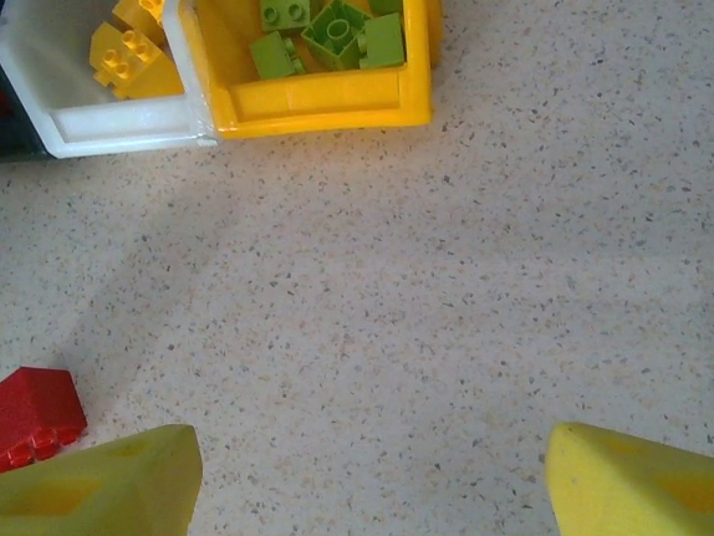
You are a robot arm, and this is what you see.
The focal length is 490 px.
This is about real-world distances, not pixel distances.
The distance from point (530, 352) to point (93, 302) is 26 centimetres.
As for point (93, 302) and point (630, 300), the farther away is point (93, 302).
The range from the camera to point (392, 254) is 26 centimetres.
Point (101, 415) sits 28 centimetres from the camera.
